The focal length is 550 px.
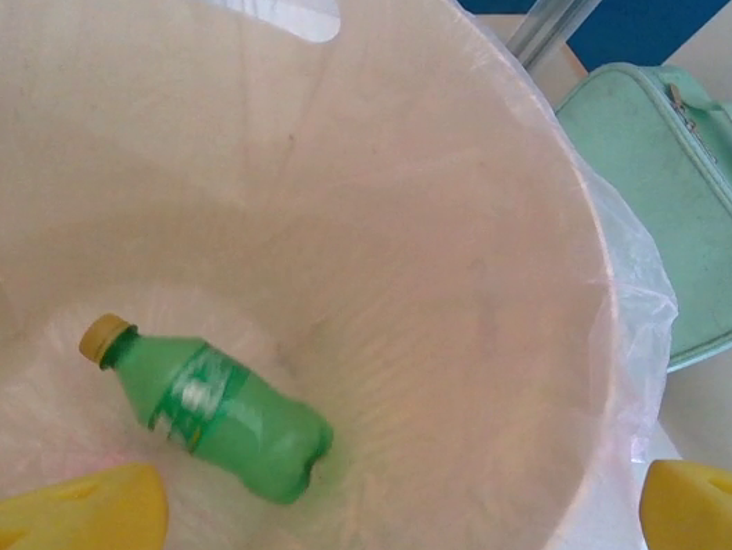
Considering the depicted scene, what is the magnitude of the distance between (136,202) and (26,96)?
0.10 m

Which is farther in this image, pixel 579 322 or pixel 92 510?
pixel 579 322

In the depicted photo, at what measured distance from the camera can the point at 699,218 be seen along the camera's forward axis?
16.40 inches

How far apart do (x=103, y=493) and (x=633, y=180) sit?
0.47 m

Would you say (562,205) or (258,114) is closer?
(562,205)

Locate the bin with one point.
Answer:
(476,233)

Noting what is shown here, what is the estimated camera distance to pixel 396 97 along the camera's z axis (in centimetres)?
25.6

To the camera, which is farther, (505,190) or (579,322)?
(505,190)

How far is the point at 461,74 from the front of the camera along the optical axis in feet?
0.77

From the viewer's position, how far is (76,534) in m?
0.07

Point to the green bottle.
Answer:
(213, 406)

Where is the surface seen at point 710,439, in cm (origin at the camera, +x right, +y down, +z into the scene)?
(39.5, 18.9, 59.5)

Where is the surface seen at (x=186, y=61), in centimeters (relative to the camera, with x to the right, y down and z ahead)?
(-8.5, -10.1, 26.5)

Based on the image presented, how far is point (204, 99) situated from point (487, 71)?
146 millimetres

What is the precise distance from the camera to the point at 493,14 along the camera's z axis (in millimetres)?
575

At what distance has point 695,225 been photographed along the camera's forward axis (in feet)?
1.38

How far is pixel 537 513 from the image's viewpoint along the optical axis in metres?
0.14

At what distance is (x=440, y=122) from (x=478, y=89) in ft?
0.08

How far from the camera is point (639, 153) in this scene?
17.50 inches
